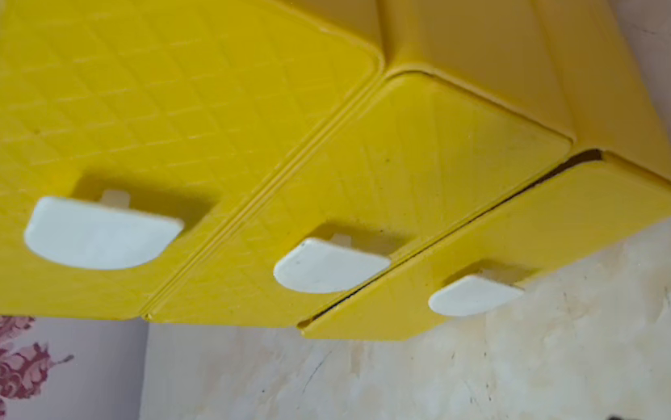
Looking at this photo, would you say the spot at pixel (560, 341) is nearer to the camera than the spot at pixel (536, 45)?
no

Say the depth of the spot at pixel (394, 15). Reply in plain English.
Depth: 5.0 inches.

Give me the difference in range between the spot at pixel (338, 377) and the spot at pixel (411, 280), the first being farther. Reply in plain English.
Approximately 5.9 inches.

